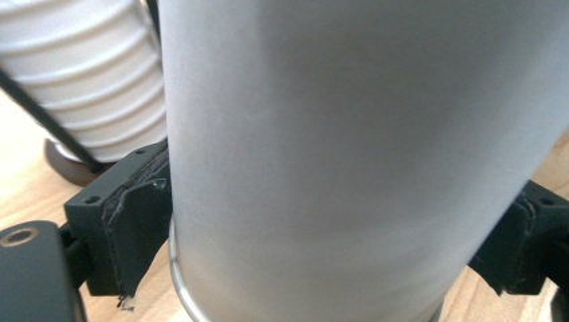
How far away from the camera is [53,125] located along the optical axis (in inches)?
5.74

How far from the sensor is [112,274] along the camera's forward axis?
7.0cm

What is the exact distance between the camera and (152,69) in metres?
0.163

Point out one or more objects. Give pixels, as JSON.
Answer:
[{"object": "cup wall", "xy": [363, 154]}]

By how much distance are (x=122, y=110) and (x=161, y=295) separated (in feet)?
0.323

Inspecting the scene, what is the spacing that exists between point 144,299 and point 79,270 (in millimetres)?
88

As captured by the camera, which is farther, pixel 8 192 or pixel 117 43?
pixel 8 192

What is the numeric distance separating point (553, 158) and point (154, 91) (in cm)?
24.7

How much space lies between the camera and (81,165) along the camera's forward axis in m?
0.179

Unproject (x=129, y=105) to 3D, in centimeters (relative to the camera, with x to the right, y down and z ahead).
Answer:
(-8.5, -3.1, 15.9)

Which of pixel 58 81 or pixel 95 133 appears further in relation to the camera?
pixel 95 133

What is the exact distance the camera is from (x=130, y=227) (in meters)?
0.073

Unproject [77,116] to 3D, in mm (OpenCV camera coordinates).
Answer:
(-106, -23, 148)

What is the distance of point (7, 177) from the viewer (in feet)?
0.629

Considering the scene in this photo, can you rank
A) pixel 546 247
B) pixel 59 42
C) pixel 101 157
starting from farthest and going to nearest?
1. pixel 101 157
2. pixel 59 42
3. pixel 546 247

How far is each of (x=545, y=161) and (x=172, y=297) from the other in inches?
9.03

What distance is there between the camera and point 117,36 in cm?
14.0

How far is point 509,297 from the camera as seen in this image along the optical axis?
13.2cm
